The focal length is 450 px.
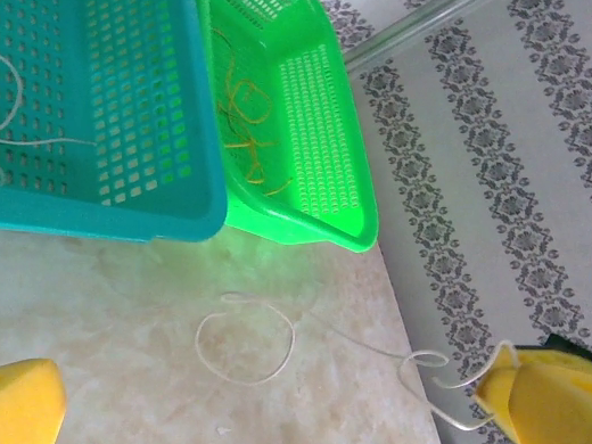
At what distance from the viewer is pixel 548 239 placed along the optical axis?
0.689 m

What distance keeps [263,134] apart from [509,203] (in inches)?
16.76

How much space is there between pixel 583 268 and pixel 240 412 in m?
0.558

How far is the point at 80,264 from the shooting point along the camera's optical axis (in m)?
0.299

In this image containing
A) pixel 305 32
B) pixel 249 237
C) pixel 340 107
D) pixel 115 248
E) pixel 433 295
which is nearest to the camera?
pixel 115 248

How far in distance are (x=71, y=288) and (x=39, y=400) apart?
226 mm

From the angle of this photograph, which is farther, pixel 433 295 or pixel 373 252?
pixel 433 295

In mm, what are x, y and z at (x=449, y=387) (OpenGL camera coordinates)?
(256, -278, -755)

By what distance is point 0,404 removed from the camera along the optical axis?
0.074 meters

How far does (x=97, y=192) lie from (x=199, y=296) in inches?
4.86

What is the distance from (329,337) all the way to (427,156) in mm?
413

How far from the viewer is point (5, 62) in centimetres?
29.5

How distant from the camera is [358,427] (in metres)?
0.513

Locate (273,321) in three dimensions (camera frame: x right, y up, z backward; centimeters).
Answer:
(-2.3, -10.0, -45.3)

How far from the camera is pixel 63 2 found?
35.3 cm

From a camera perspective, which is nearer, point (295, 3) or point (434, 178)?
point (295, 3)

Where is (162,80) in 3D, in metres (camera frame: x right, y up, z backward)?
(-0.094, 0.099, -0.310)

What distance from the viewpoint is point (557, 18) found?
2.271ft

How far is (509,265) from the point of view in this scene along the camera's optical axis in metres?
0.718

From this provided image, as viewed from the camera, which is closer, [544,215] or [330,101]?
[330,101]

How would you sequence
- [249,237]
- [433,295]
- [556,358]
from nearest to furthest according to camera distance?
[556,358] < [249,237] < [433,295]

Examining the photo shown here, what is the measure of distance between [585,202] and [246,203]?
573 millimetres

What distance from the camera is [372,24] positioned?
0.788 meters
